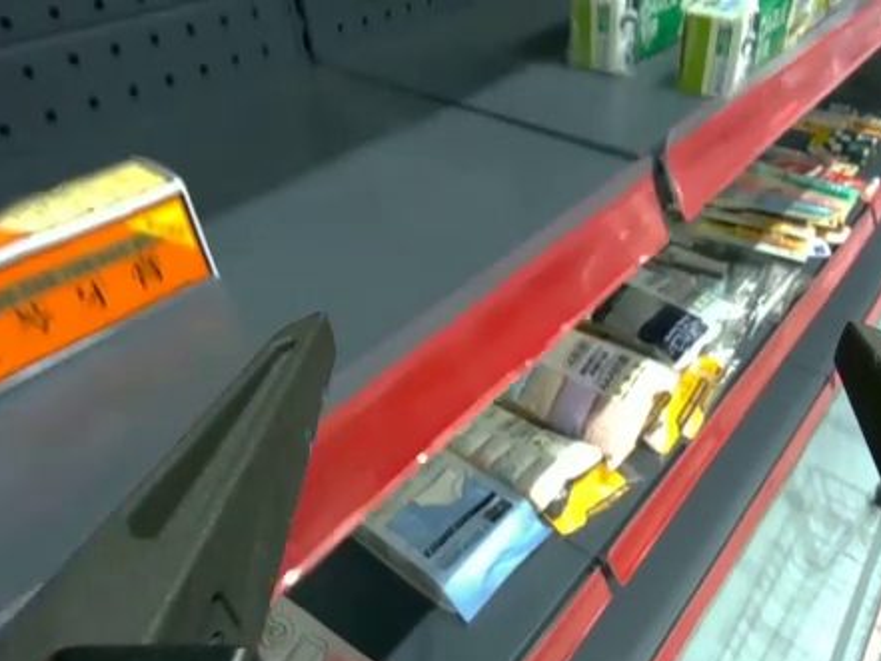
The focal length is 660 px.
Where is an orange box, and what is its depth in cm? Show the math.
Location: (28, 280)
Edge pixels: (0, 214), (64, 354)
Size in the image = √((64 − 0)² + (354 − 214)²) = 154 px
Real size ≈ 5.4 cm
Depth = focal length × real size ÷ size in the image = 660 × 5.4 ÷ 154 = 23.1 cm
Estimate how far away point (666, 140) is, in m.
0.371
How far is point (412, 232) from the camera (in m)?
0.316
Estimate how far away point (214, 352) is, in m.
0.257
